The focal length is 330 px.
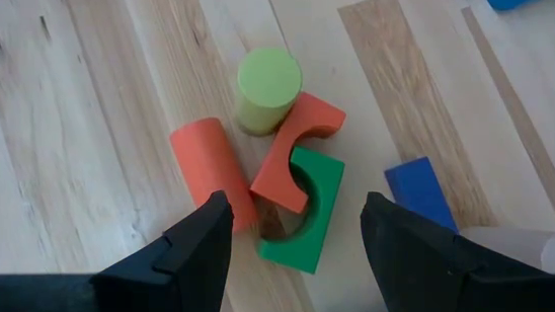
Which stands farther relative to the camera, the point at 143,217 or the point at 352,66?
the point at 352,66

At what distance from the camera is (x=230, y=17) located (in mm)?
210

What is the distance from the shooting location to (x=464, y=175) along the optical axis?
8.67 inches

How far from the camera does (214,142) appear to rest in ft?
0.56

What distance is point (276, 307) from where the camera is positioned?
0.19 metres

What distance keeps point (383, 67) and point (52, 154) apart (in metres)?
0.21

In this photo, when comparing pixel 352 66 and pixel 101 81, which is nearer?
pixel 101 81

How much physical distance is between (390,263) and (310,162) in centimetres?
9.1

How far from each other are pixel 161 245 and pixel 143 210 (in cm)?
12.7

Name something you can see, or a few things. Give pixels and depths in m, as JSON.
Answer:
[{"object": "blue block", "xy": [419, 190], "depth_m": 0.198}, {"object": "green arch", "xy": [312, 211], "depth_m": 0.178}, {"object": "light green cylinder", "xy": [267, 83], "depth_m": 0.147}, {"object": "red cylinder", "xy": [208, 165], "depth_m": 0.166}, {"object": "red arch", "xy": [279, 162], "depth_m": 0.171}]

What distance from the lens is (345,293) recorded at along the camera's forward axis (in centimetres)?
19.6

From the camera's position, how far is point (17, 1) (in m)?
0.19

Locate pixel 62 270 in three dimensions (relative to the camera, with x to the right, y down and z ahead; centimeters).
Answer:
(-11.7, 6.2, 17.2)

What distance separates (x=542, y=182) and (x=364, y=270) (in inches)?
5.57

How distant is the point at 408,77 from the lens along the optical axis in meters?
0.23

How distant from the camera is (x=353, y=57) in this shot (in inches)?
8.67

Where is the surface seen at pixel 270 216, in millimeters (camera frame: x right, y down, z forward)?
(-4, 36, 195)
